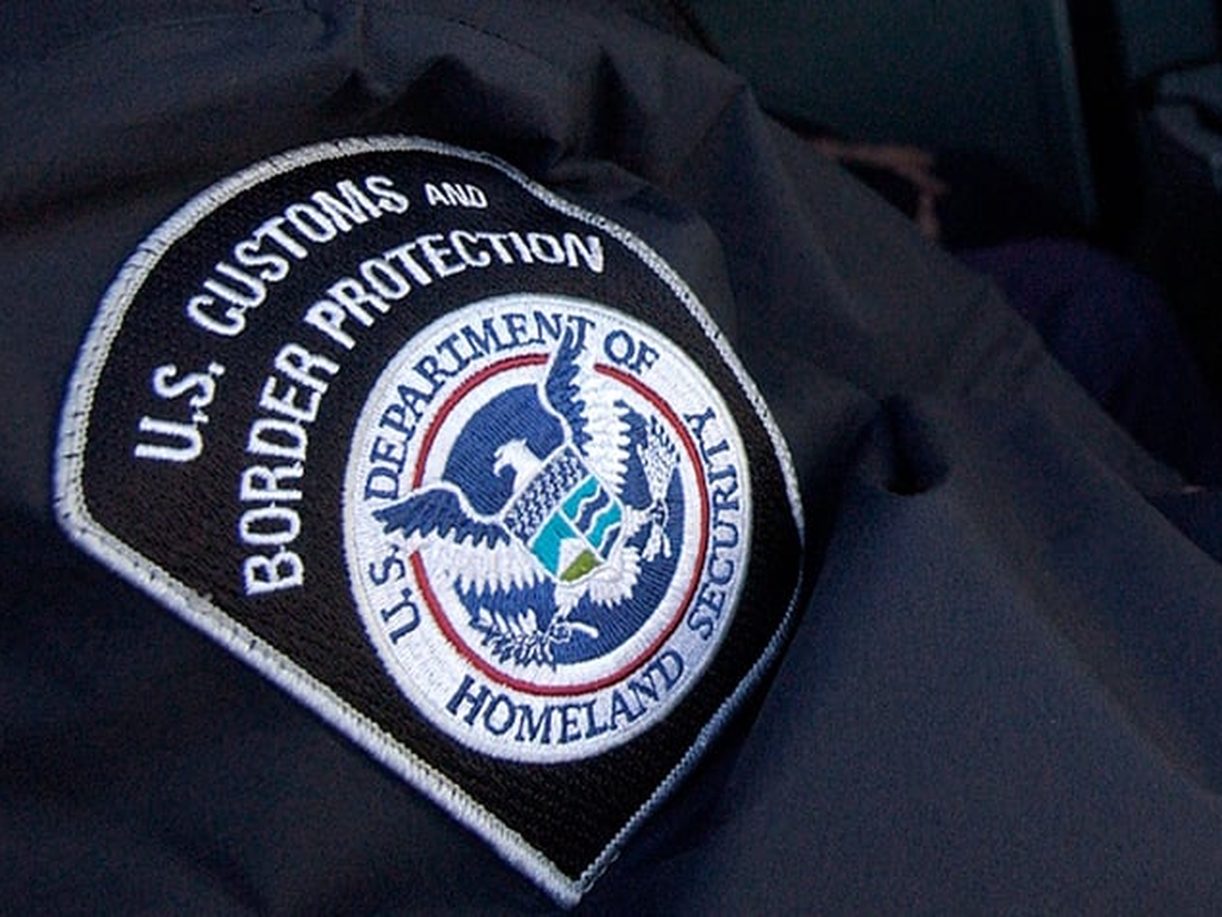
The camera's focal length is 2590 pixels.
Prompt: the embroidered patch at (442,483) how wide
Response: approximately 4.0 inches

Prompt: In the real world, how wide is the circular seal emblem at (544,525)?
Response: approximately 2.5 inches

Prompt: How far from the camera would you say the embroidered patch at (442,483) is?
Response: approximately 13.9 inches

